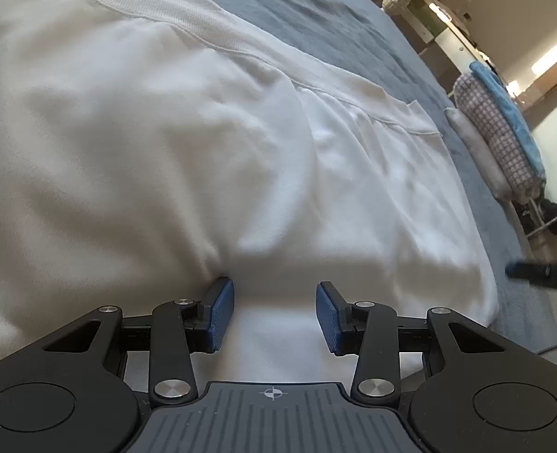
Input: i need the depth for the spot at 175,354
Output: Depth: 7.6 centimeters.
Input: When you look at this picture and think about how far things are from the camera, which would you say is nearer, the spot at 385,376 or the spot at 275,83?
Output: The spot at 385,376, it seems.
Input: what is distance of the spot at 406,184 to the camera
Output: The camera is 31.0 centimeters from the spot at 406,184.
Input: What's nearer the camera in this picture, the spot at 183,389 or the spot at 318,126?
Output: The spot at 183,389 is the nearer one.
